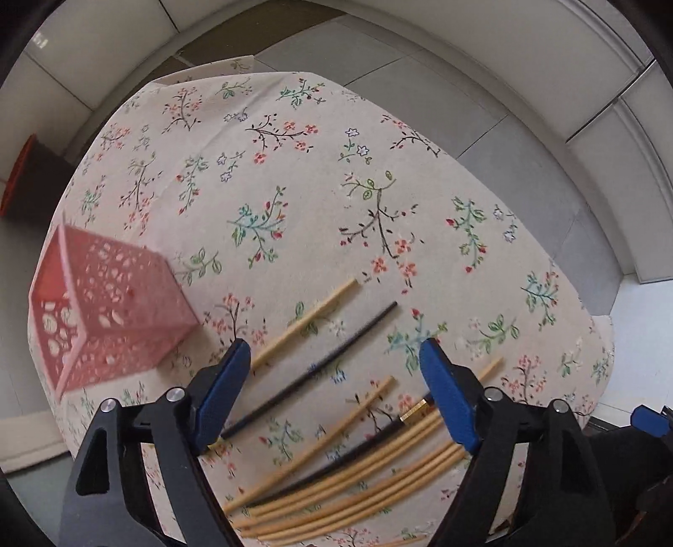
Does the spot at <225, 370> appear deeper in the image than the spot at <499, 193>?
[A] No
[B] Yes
[A] No
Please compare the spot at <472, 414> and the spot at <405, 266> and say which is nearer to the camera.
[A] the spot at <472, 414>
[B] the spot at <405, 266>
[A] the spot at <472, 414>
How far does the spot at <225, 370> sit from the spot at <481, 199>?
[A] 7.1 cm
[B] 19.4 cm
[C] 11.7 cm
[B] 19.4 cm
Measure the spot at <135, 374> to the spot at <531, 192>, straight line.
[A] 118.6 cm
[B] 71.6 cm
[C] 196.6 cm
[B] 71.6 cm
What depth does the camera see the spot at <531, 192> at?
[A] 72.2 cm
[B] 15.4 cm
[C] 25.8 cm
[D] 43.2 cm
[D] 43.2 cm
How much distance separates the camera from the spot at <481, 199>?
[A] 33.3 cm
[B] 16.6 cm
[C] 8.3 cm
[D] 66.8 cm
[B] 16.6 cm
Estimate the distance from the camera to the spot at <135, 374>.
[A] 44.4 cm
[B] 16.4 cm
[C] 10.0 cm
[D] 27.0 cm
[B] 16.4 cm
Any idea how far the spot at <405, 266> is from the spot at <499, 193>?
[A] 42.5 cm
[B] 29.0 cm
[A] 42.5 cm
